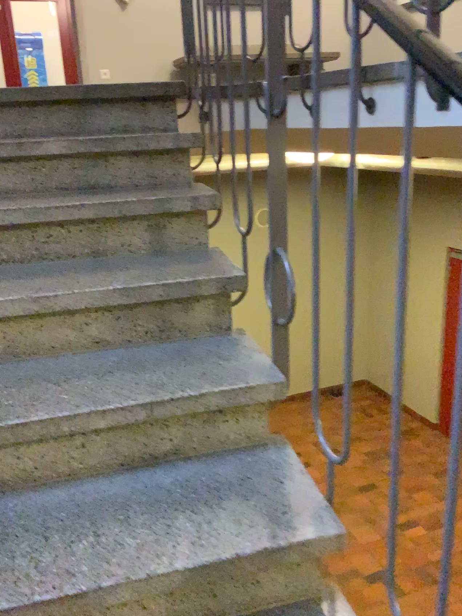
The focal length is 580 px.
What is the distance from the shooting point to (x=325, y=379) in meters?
1.50

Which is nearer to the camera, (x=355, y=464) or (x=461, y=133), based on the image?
(x=355, y=464)

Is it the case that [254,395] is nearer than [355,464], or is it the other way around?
[355,464]

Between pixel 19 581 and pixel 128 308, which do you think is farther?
pixel 128 308

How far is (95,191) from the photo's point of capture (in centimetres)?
188

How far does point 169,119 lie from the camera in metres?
2.10

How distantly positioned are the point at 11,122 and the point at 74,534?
4.98 feet

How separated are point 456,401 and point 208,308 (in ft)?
2.86

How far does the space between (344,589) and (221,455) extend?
0.37 m

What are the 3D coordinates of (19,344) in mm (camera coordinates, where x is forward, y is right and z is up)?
(1429, -521, -89)

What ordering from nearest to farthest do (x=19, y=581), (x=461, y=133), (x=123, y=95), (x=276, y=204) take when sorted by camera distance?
1. (x=19, y=581)
2. (x=276, y=204)
3. (x=461, y=133)
4. (x=123, y=95)

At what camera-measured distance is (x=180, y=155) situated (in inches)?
78.1

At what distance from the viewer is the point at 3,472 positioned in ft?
3.93

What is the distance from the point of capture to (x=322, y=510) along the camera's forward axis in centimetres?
110

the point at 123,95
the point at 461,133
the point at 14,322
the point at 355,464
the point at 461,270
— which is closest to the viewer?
the point at 461,270

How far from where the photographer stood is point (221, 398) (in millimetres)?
1243

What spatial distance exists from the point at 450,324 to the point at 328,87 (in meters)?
1.48

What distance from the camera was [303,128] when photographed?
2236mm

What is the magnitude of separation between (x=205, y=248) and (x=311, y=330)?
613mm

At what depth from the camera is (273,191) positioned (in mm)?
1240

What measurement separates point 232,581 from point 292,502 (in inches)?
7.1

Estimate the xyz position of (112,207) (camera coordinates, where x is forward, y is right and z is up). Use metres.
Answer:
(1.67, -0.34, 0.29)

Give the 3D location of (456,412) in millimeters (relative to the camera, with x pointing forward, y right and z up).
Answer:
(733, 283, -131)
